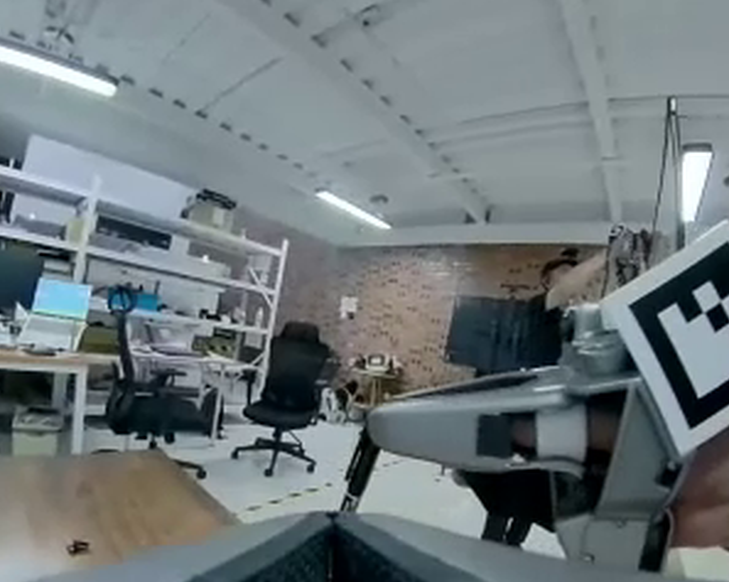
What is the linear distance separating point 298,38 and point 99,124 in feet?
6.749

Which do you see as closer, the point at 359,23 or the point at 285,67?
the point at 359,23

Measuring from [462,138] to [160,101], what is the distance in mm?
2640

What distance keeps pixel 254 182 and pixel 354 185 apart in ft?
3.961

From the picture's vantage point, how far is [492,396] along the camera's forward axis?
164 millimetres

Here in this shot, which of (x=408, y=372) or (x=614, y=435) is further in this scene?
(x=408, y=372)

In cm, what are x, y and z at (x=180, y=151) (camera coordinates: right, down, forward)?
(-182.9, -147.0, 343.9)

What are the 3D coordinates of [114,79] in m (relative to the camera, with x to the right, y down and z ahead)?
(-1.594, -1.452, 2.001)

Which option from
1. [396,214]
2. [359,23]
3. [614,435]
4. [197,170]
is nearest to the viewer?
[614,435]

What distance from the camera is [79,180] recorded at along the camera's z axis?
3.635m

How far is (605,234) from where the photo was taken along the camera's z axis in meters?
3.641

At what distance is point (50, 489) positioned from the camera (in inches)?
18.91

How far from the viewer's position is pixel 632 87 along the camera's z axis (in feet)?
6.582

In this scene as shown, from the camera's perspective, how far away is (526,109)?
256.6cm

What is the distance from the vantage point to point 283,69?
2536 millimetres

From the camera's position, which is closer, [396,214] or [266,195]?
[266,195]

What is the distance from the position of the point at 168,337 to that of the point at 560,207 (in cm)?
424.4

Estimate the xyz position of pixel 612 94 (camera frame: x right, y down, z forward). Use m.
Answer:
(1.627, -1.317, 2.130)

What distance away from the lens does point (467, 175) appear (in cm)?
379.7

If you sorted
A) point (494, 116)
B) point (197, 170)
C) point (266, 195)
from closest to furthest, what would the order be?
point (494, 116)
point (197, 170)
point (266, 195)

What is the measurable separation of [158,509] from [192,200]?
3.355 metres

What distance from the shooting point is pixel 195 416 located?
1994 mm

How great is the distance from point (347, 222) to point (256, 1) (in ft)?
12.008
